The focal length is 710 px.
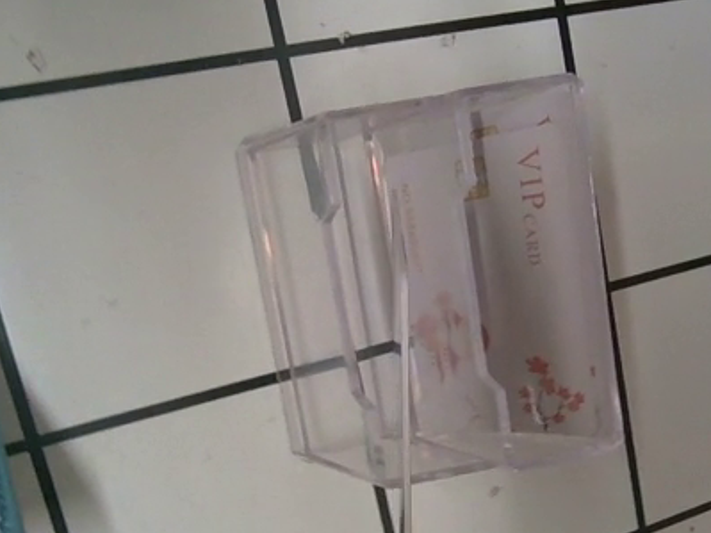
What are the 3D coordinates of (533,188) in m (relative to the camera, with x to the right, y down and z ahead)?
(0.048, -0.021, 0.189)

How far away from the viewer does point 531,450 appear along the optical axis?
196 millimetres

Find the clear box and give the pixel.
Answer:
(430,300)

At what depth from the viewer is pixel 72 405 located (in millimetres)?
214

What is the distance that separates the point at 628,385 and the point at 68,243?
0.202 meters

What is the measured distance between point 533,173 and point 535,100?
0.061ft

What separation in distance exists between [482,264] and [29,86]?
0.456 ft

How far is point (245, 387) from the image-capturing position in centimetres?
22.7

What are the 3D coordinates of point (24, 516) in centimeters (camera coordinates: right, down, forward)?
(-10.0, 7.6, 21.2)

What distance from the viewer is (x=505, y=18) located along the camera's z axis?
24.4 centimetres

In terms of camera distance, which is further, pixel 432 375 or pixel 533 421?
pixel 432 375

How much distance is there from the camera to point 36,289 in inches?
8.32

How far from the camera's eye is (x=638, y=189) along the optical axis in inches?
10.22

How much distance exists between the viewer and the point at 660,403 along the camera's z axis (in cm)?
26.6

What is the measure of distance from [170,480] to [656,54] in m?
0.227

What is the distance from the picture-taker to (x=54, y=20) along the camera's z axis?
0.211 meters

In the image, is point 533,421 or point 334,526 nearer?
point 533,421

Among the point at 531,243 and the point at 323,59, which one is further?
the point at 323,59
